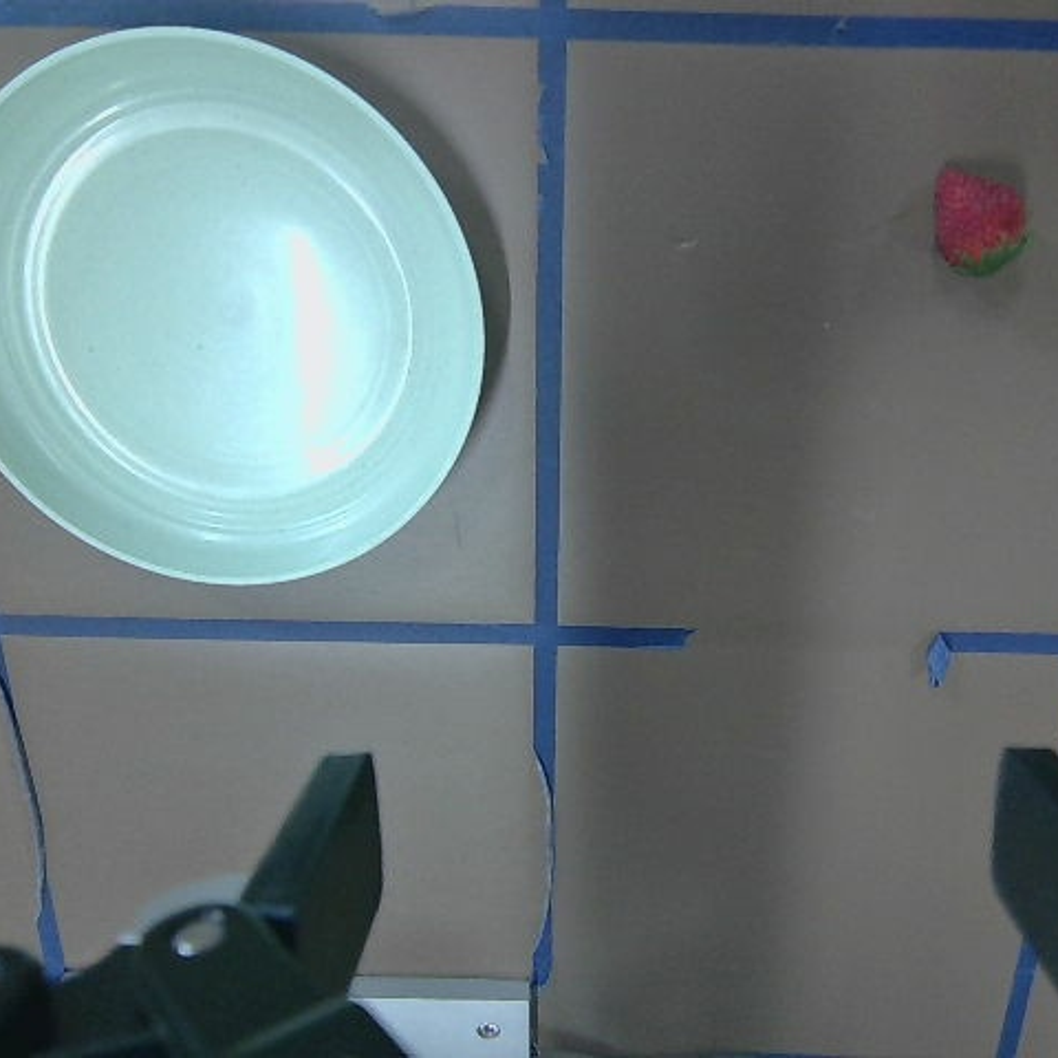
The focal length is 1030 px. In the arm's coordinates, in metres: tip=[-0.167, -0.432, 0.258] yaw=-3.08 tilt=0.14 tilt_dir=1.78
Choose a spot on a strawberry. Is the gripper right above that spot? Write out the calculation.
Strawberry: pixel (981, 236)
Where the gripper would land: (638, 399)
Offset right in the picture ≈ 0.120 m
Offset up in the picture ≈ 0.062 m
Picture right, in the arm's axes = (cos(yaw), sin(yaw)) = (cos(-3.08), sin(-3.08)) = (-0.998, -0.062)
Picture up, in the arm's axes = (-sin(yaw), cos(yaw)) = (0.062, -0.998)
Move = offset right × picture right + offset up × picture up = 0.120 × (-0.998, -0.062) + 0.062 × (0.062, -0.998) = (-0.116, -0.069) m
Target = tip + move = (-0.167, -0.432) + (-0.116, -0.069) = (-0.283, -0.501) m
Length of the move = √((-0.116)² + (-0.069)²) = 0.135 m
Lined up (within 0.02 m)? 0.135 ≥ 0.02, so no
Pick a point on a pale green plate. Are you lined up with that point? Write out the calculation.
Pale green plate: pixel (203, 298)
Where the gripper would land: (638, 399)
Offset right in the picture ≈ -0.162 m
Offset up in the picture ≈ 0.044 m
Picture right, in the arm's axes = (cos(yaw), sin(yaw)) = (cos(-3.08), sin(-3.08)) = (-0.998, -0.062)
Picture up, in the arm's axes = (-sin(yaw), cos(yaw)) = (0.062, -0.998)
Move = offset right × picture right + offset up × picture up = -0.162 × (-0.998, -0.062) + 0.044 × (0.062, -0.998) = (0.164, -0.034) m
Target = tip + move = (-0.167, -0.432) + (0.164, -0.034) = (-0.003, -0.466) m
Length of the move = √(0.164² + (-0.034)²) = 0.167 m
Lined up (within 0.02 m)? 0.167 ≥ 0.02, so no
